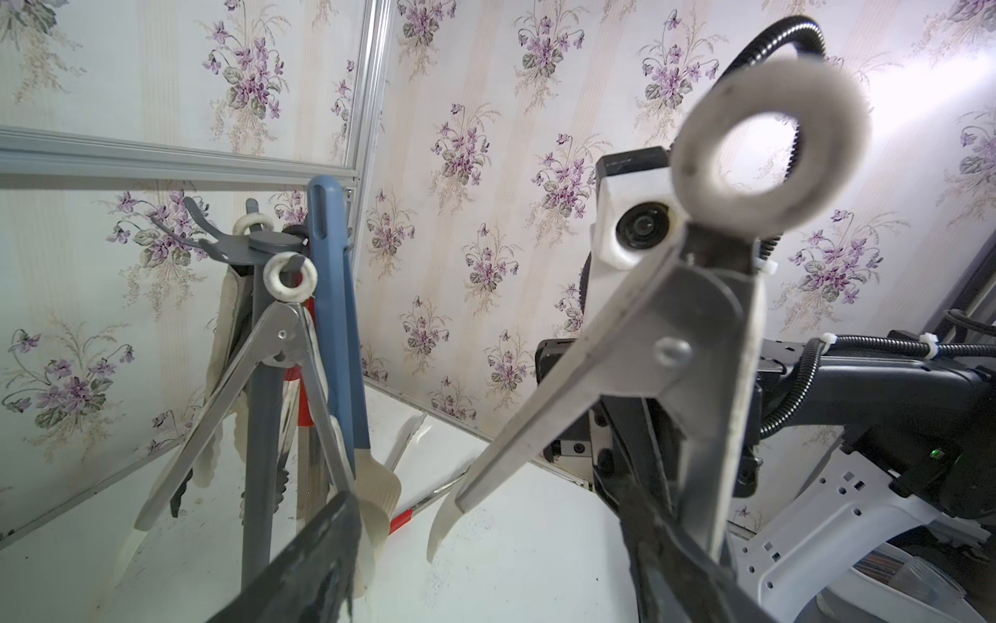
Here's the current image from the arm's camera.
In the direction the fingers point, how far is the blue-handled utensil seen at (x=331, y=301) ahead of the jaws? (in m) Just the number.
Answer: 0.112
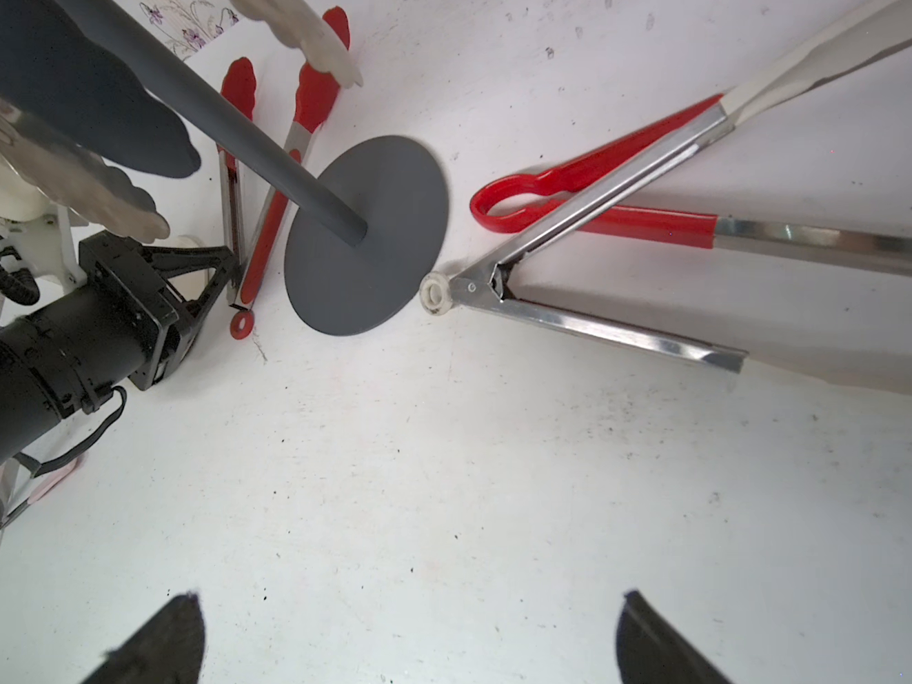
In the direction the fingers point, how far is the dark grey pole rack seen at (x=236, y=136) ahead of the jaws? (in m) Just the number.
Answer: 0.196
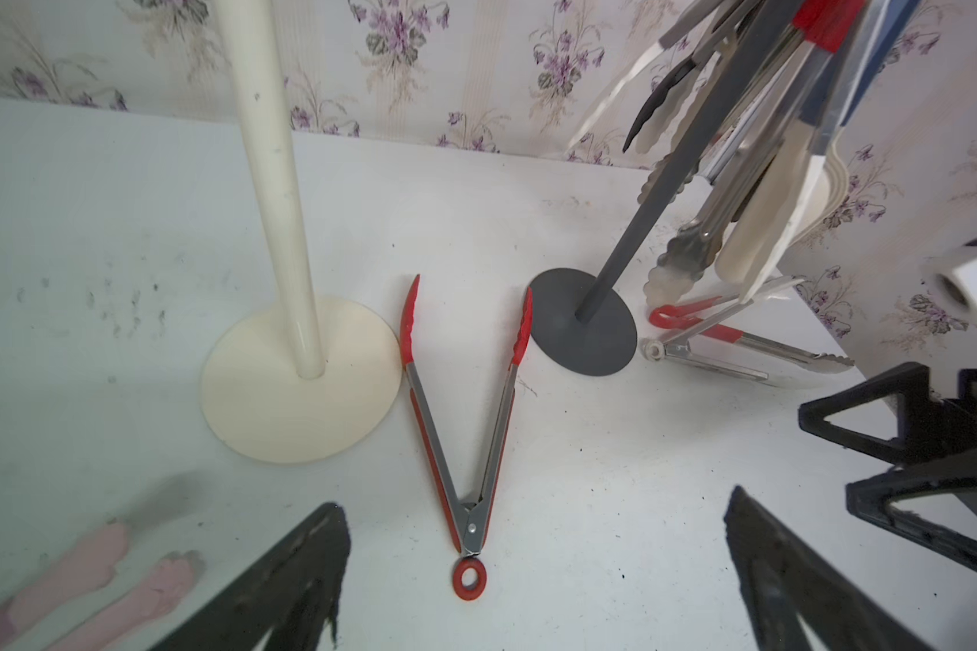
In the direction the fingers point, how far is the cream-white rack seen at (x=281, y=200) ahead of the jaws? (in m) Just the number.
Answer: 0.128
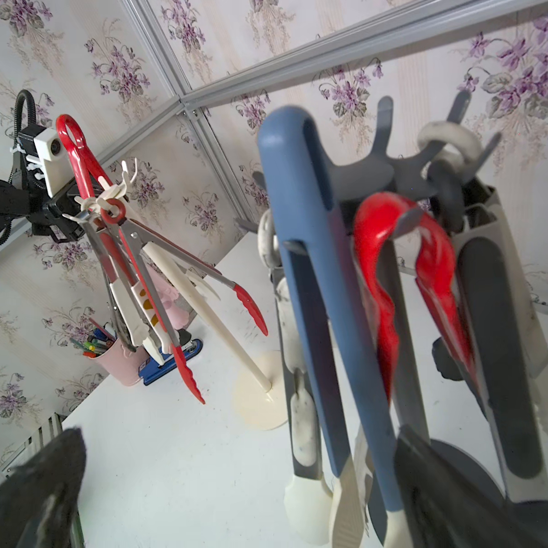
In the direction the fingers point, how far is the dark grey utensil rack seen at (x=384, y=166) ahead of the jaws? (in m) Just the number.
Answer: 0.065
